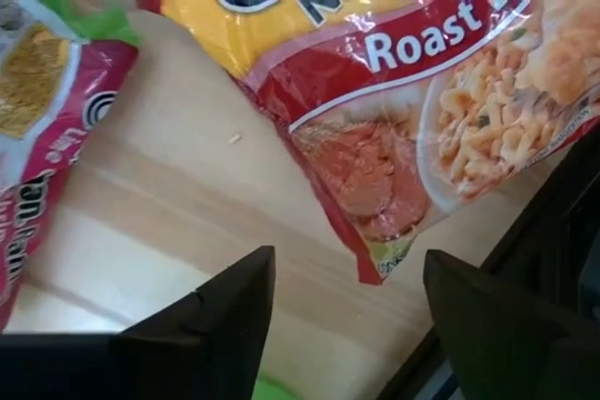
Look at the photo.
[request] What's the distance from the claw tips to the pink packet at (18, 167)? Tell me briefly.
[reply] It's 0.108 meters.
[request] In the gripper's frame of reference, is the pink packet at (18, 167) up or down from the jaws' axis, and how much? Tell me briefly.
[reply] It's 0.027 meters up.
